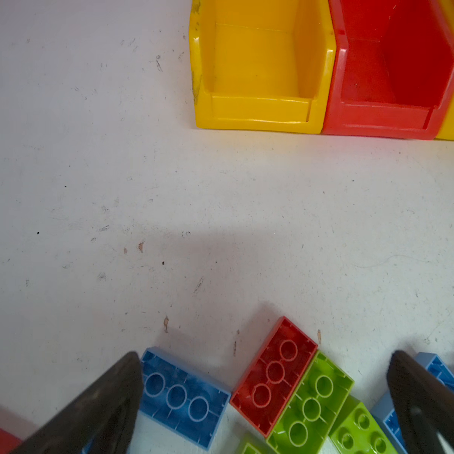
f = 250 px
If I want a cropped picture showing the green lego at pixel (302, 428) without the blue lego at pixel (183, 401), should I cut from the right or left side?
left
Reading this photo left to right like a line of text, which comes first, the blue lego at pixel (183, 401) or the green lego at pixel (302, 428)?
the blue lego
